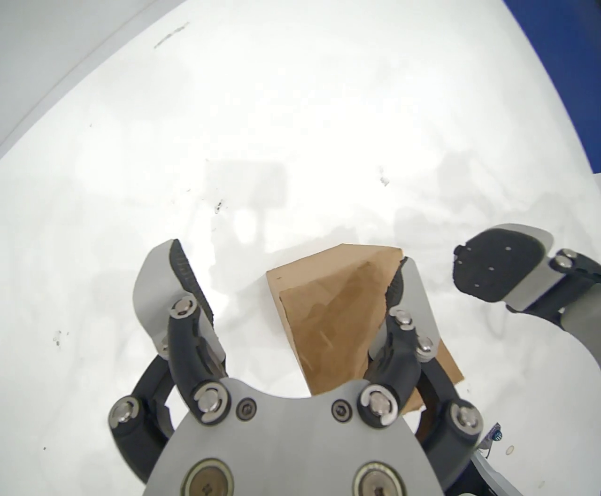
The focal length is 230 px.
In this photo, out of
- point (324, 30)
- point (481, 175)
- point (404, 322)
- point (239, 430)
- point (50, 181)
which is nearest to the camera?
point (239, 430)

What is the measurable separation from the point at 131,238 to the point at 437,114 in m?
0.321

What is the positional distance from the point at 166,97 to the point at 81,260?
0.499 ft

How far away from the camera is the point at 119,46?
16.9 centimetres

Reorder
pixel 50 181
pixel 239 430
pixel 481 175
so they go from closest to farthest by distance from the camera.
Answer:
1. pixel 239 430
2. pixel 50 181
3. pixel 481 175

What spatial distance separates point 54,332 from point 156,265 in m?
0.184

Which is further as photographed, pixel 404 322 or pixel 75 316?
pixel 75 316

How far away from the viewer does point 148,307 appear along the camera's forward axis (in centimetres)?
7.7

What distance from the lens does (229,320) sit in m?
0.203

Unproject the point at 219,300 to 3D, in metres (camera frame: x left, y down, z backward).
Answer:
(0.065, 0.042, -0.200)

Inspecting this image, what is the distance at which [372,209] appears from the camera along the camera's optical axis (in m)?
0.222

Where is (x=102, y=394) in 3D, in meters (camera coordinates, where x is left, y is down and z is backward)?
(0.168, 0.124, -0.185)

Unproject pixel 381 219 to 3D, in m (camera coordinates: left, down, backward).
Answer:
(-0.090, -0.035, -0.225)

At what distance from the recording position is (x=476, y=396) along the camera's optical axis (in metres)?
0.271

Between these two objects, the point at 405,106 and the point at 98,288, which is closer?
the point at 98,288

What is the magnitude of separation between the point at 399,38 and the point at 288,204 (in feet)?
0.681

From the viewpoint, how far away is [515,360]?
11.05 inches

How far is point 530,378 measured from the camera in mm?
292

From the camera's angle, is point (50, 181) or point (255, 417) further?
point (50, 181)

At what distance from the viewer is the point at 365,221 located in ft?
0.727

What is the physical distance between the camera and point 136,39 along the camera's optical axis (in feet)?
0.562

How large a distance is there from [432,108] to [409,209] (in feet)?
0.362

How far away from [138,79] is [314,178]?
16.9 cm
